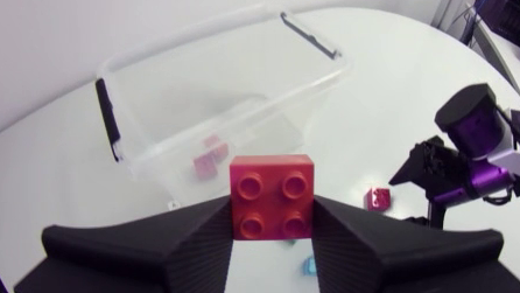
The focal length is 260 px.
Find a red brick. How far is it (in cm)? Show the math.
Location: (273, 194)
Edge pixels: (231, 197), (313, 197)
Apparent span = 313 - 231 = 82 px
True span ≈ 3.1 cm
Depth = focal length · true span / apparent span = 260 · 3.1 / 82 = 9.8 cm
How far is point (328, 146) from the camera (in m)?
0.439
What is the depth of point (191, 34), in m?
0.338
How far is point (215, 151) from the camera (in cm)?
27.2
